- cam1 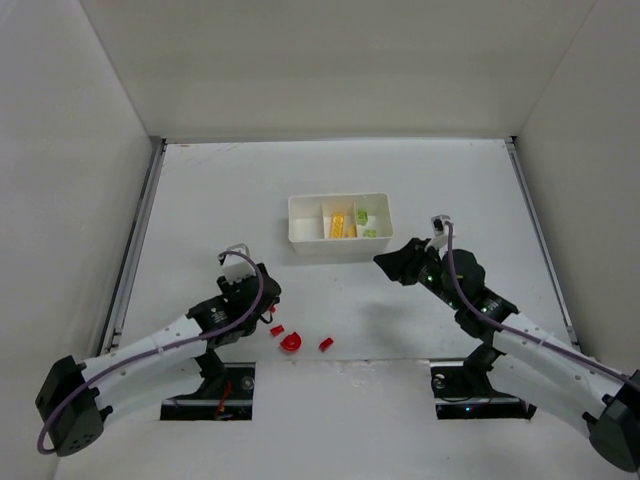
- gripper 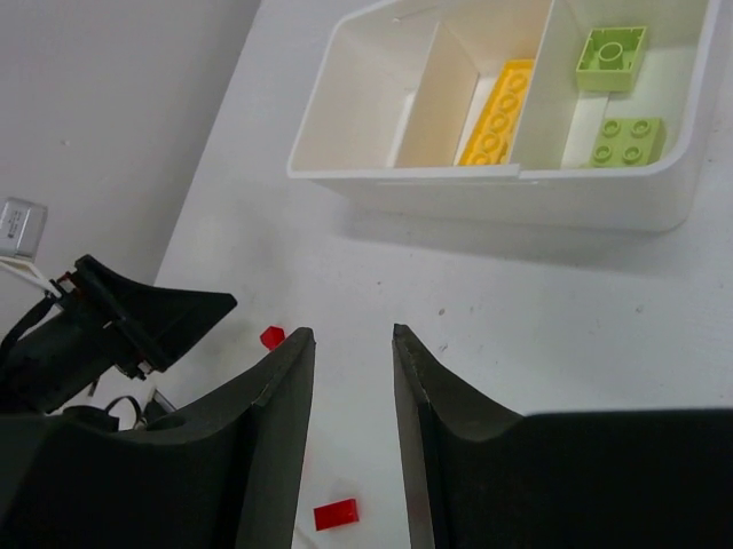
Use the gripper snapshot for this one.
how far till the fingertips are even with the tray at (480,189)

About 4.6 in

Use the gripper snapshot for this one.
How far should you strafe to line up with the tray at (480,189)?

2.7 in to the right

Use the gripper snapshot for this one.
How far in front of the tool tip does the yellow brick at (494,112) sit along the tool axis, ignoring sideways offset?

About 8.9 in

